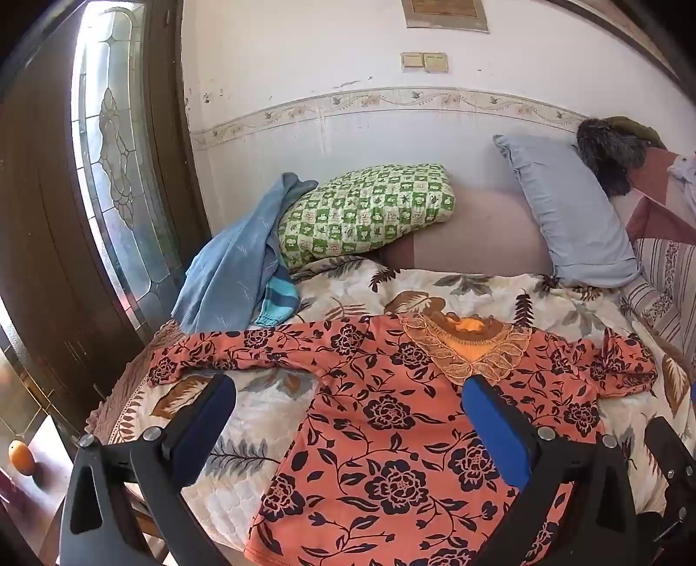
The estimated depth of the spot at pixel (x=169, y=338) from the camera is 0.565 m.
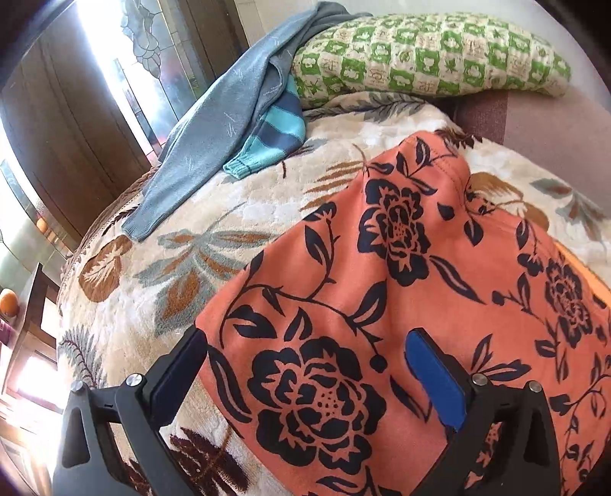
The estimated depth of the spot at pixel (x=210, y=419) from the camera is 0.122 m.
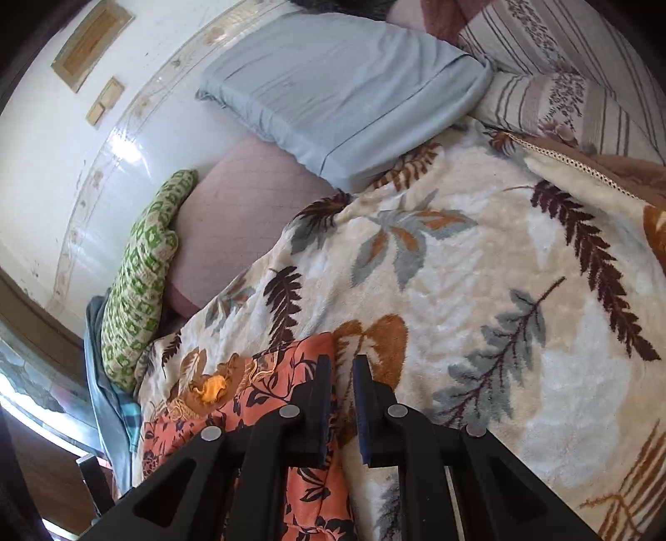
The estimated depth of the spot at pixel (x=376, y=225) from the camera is 0.315 m.
